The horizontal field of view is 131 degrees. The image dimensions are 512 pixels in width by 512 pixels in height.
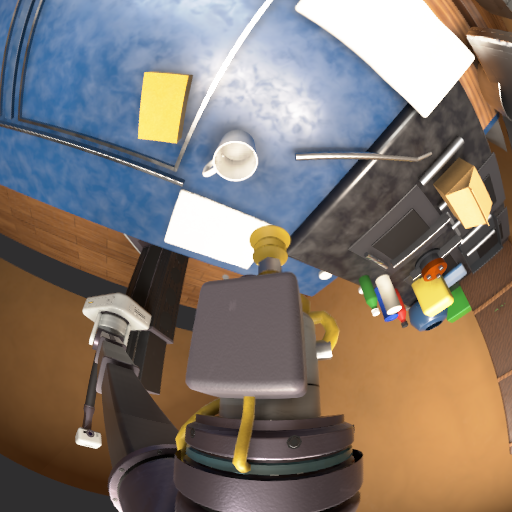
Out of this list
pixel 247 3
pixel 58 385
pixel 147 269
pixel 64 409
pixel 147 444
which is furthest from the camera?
pixel 58 385

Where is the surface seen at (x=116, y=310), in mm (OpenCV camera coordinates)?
(-626, 245, 851)

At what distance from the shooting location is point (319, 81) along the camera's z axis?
1.000ft

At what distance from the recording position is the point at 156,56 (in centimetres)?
25.3

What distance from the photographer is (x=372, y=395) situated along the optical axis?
1268 mm

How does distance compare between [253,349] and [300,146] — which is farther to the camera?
[300,146]

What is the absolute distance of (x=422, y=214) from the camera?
486mm

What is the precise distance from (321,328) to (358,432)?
105.5cm

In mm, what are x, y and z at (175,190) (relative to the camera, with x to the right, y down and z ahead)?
(-183, -149, 473)

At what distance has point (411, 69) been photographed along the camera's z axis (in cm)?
23.9

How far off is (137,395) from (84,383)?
2.964 meters

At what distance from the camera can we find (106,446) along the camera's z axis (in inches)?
60.59

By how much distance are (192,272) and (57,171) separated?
179.5 centimetres

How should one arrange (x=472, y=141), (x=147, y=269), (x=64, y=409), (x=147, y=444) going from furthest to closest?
(x=64, y=409), (x=147, y=269), (x=472, y=141), (x=147, y=444)

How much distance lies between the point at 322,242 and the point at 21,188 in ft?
3.028

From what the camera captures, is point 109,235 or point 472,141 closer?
point 472,141

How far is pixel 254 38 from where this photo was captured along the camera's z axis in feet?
0.810

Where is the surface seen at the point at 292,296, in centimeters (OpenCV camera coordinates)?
(1.0, 1.1, 6.1)

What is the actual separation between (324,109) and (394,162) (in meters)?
0.190

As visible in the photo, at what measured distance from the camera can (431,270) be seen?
0.591 meters

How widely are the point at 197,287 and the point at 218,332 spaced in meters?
2.374

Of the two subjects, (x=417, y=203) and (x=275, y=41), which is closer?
(x=275, y=41)

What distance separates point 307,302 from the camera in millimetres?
100
